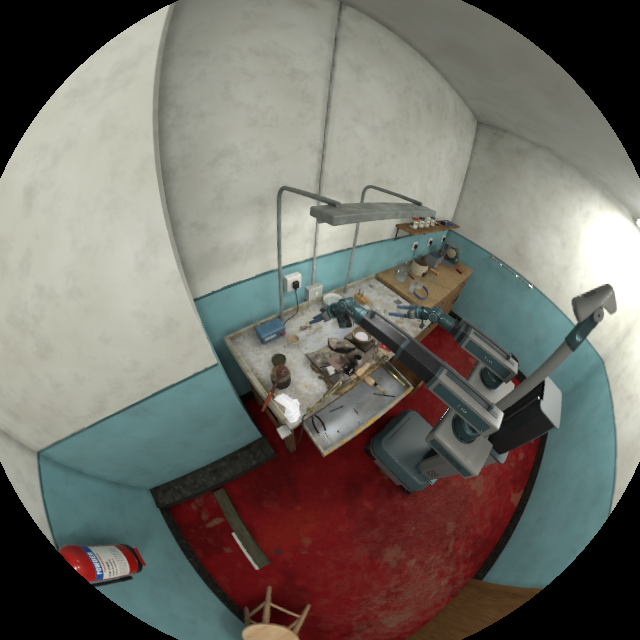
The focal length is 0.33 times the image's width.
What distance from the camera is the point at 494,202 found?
145.7 centimetres

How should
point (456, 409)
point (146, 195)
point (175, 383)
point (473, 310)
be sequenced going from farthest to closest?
point (473, 310) → point (456, 409) → point (175, 383) → point (146, 195)

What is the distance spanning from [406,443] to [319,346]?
3.068 feet

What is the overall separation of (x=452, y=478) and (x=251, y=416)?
5.646 feet

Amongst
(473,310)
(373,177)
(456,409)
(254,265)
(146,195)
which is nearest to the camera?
(146,195)

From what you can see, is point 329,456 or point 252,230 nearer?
point 252,230

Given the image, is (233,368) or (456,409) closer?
(456,409)

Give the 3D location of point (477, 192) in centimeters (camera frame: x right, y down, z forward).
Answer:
(173.9, -140.8, 156.2)

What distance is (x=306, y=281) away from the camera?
3.899 feet

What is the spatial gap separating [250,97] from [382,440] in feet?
6.158

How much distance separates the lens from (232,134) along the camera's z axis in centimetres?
47.2

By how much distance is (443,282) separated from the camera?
1669mm

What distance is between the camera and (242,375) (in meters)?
1.346

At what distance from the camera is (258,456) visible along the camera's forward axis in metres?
1.160

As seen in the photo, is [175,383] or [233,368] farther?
[233,368]

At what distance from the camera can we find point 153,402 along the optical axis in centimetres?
49.7

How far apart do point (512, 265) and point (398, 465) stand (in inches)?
90.12

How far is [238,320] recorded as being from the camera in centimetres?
104.0

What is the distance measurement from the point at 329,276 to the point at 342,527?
5.657ft

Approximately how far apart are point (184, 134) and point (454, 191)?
2.372m

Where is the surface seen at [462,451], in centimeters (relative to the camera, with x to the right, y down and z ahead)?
(52.9, 48.8, 54.9)

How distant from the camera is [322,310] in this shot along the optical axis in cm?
97.0

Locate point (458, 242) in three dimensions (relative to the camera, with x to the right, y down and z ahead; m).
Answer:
(1.674, -0.937, 2.048)
